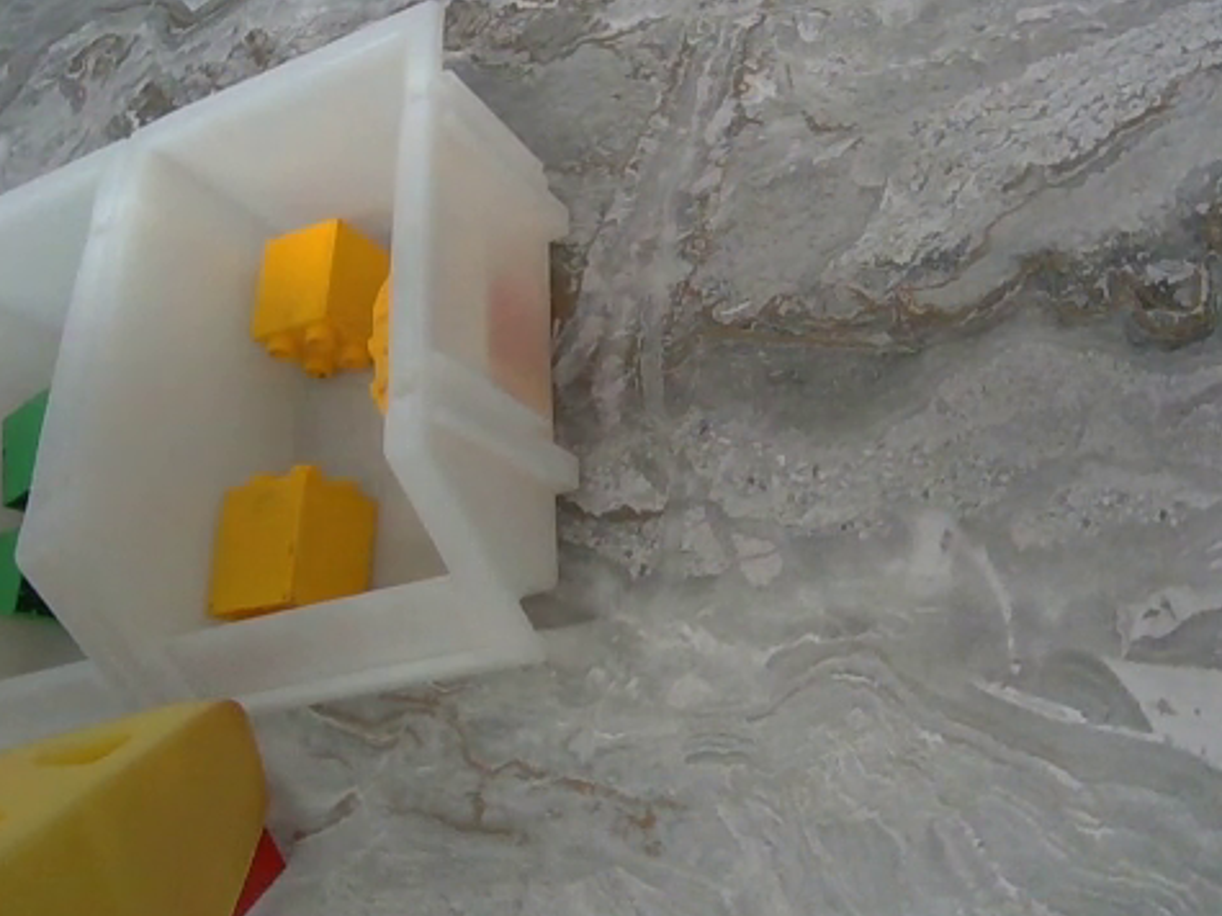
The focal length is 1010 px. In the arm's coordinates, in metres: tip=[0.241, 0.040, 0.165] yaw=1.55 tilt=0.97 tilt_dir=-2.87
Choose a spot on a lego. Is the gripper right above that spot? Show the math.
Lego: pixel (294, 531)
Spot straight below the gripper: (1024, 810)
Error right in the picture ≈ -0.189 m
Error up in the picture ≈ 0.079 m
Picture right, in the arm's axes = (cos(yaw), sin(yaw)) = (cos(1.55), sin(1.55)) = (0.021, 1.000)
Picture up, in the arm's axes = (-sin(yaw), cos(yaw)) = (-1.000, 0.021)
Move = error right * picture right + error up * picture up = -0.189 * (0.021, 1.000) + 0.079 * (-1.000, 0.021) = (-0.083, -0.187) m
Target = tip + move = (0.241, 0.040) + (-0.083, -0.187) = (0.158, -0.147) m
Distance to move = sqrt((-0.083)^2 + (-0.187)^2) = 0.205 m
Lined up (within 0.02 m)? 0.205 >= 0.02, so no
